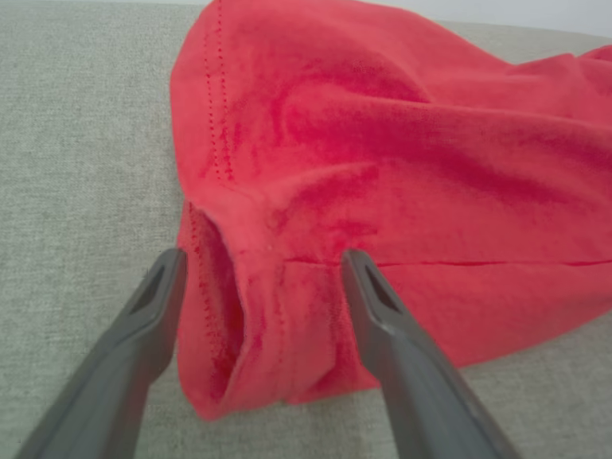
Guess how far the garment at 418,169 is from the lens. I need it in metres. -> 0.15
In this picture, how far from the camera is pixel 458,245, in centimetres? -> 14
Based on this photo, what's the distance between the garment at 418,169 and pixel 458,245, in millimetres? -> 31
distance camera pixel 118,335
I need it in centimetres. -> 7
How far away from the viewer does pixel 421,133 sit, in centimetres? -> 14
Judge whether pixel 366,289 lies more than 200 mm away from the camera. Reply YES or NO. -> NO
